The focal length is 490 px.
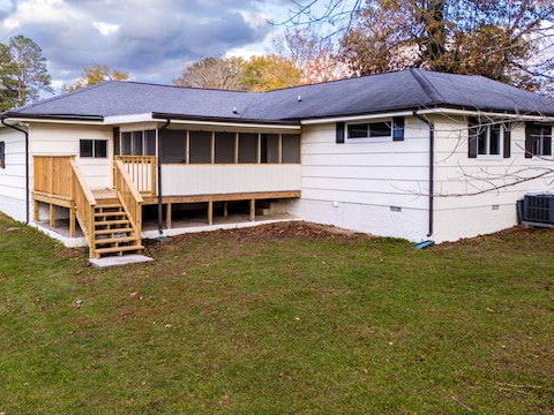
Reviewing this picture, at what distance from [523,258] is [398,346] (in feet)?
17.3

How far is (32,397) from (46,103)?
1041 cm

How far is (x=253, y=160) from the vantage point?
43.9 ft

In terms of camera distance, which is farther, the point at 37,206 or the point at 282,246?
the point at 37,206

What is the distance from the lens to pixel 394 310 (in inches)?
238

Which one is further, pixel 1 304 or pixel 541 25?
pixel 1 304

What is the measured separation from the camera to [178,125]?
35.5 ft

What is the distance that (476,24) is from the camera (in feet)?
48.4

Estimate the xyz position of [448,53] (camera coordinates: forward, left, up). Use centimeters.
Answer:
(1702, -587, 528)

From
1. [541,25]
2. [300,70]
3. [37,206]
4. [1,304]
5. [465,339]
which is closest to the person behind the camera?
[541,25]

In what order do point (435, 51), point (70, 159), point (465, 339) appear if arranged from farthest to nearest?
1. point (435, 51)
2. point (70, 159)
3. point (465, 339)

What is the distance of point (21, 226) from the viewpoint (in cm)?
1162

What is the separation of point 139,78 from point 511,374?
140 feet

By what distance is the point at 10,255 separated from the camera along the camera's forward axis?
891cm

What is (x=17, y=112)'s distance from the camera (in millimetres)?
10922

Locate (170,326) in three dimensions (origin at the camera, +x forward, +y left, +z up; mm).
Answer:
(5463, 1193, -1334)

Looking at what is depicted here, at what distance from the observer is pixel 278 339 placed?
5.11 metres

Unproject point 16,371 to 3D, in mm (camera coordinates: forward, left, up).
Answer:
(4316, 2316, -1463)

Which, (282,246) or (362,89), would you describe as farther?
(362,89)

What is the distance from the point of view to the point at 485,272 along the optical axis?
8040 millimetres

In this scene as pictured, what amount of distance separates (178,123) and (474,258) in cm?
660

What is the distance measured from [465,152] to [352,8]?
22.0 ft

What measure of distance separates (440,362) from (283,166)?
8713mm
